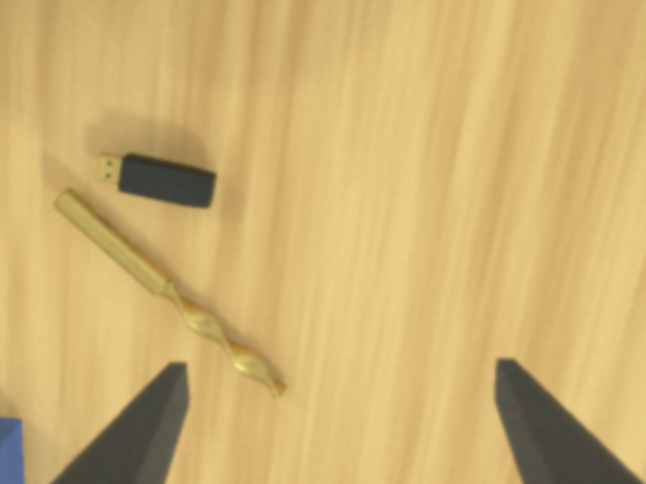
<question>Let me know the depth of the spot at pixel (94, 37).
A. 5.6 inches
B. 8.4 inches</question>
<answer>B</answer>
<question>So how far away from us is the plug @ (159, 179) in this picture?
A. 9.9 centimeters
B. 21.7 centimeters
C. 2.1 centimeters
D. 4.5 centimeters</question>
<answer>B</answer>
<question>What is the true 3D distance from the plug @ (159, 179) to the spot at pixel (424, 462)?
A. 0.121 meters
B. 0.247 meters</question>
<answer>A</answer>
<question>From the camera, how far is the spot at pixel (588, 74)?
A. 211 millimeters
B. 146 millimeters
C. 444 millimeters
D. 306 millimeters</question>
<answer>A</answer>
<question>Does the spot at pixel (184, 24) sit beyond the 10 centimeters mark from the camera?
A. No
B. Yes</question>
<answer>B</answer>
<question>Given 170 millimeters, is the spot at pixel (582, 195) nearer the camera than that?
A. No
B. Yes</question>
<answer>A</answer>
